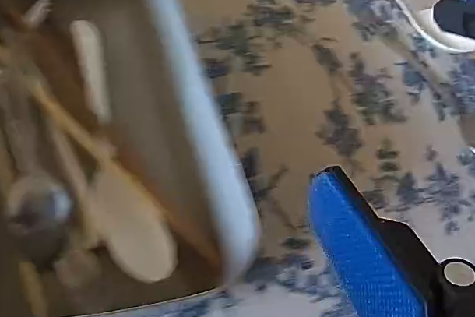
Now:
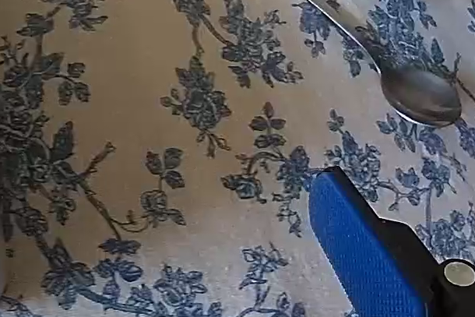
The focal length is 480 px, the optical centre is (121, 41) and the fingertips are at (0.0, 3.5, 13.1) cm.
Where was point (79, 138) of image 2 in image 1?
[262, 160]
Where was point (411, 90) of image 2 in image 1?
out of view
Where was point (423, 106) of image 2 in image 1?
out of view
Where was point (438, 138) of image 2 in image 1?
out of view
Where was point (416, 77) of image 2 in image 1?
out of view
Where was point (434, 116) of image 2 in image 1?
out of view
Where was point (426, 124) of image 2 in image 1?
out of view
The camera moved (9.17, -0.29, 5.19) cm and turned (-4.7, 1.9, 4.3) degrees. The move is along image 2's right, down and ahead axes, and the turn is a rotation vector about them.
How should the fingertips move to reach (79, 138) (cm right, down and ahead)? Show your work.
Match in image 1: (262, 160)
Lens distortion: noticeable, but triangulation still works here
With the camera's turn undone = (262, 160) rotated by (4.7, -1.9, -4.3) degrees = (250, 108)
Disparity in x = 250 - 79 = 171 px
Pixels from centre = 250 - 121 = 129 px
Depth = (focal length · move right - pixels from centre · move ahead) / disparity = (480 · 9.17 - 129 · 5.19) / 171 = (4401.6 - 669.51) / 171 = 3732.09 / 171 = 21.8 cm
Right of the camera = (x - centre x) · depth / focal length = (79 - 121) · 21.8 / 480 = -1.9 cm
Down from the camera = (y - centre y) · depth / focal length = (138 - 41) · 21.8 / 480 = 4.4 cm
Offset = (right, down, depth) - fingertips = (-1.9, 4.4, 21.8) - (0.0, 3.5, 13.1) = (-1.9, 0.9, 8.7) cm
Between the fingers? no
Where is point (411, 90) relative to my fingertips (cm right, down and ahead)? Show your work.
Match in image 1: out of view, so can't triangulate
Estimated depth ≈ 22.9 cm
Right of the camera ≈ 16.0 cm
Down from the camera ≈ 2.7 cm
Offset = (right, down, depth) - fingertips = (16.0, 2.7, 22.9) - (0.0, 3.5, 13.1) = (16.0, -0.8, 9.8) cm
Between the fingers? no
